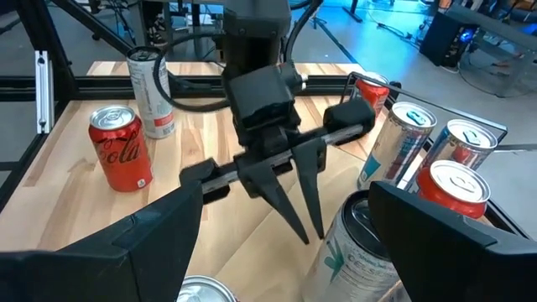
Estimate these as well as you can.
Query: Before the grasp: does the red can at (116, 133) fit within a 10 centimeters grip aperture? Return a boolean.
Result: True
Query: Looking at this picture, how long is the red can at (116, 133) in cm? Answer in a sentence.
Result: It's about 12.7 centimeters long.
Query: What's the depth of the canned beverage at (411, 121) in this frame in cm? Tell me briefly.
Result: Estimated at 31.3 centimeters.
